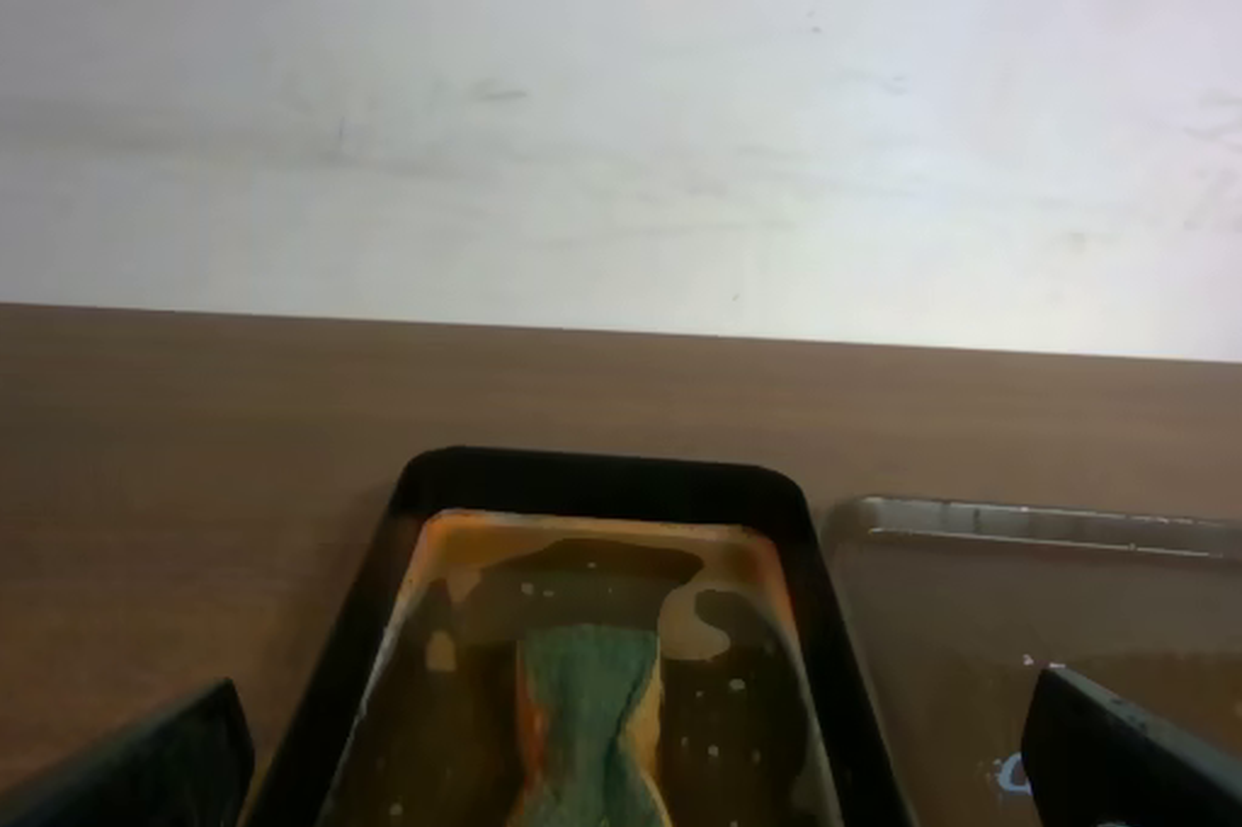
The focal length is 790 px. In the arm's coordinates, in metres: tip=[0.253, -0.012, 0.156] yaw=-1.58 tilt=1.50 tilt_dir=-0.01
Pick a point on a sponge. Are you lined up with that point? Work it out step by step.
Sponge: at (588, 825)
Going straight down, the gripper lands: below the picture
Offset right in the picture: about -0.003 m
Offset up in the picture: about 0.084 m
Picture right, in the arm's axes = (cos(yaw), sin(yaw)) = (cos(-1.58), sin(-1.58)) = (-0.009, -1.000)
Picture up, in the arm's axes = (-sin(yaw), cos(yaw)) = (1.000, -0.009)
Move = offset right * picture right + offset up * picture up = -0.003 * (-0.009, -1.000) + 0.084 * (1.000, -0.009) = (0.084, 0.002) m
Goal = tip + move = (0.253, -0.012) + (0.084, 0.002) = (0.337, -0.010) m
Distance to move = sqrt(0.084^2 + 0.002^2) = 0.084 m
Lined up (within 0.02 m)? 0.084 >= 0.02, so no
